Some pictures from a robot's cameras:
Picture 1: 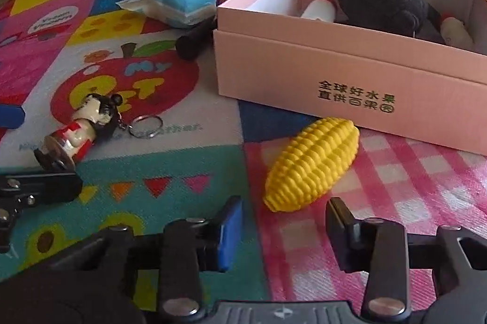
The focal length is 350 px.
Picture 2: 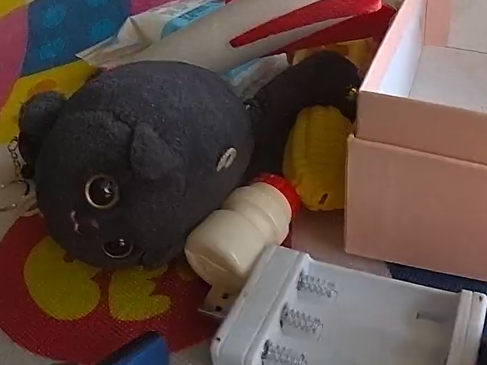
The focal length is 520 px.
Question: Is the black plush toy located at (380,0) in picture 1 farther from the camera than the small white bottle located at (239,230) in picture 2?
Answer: yes

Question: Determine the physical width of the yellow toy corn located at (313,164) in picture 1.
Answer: 30 mm

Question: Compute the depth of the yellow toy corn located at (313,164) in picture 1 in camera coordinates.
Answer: 161 mm

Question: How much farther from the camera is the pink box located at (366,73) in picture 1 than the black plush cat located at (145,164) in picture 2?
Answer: 52 mm

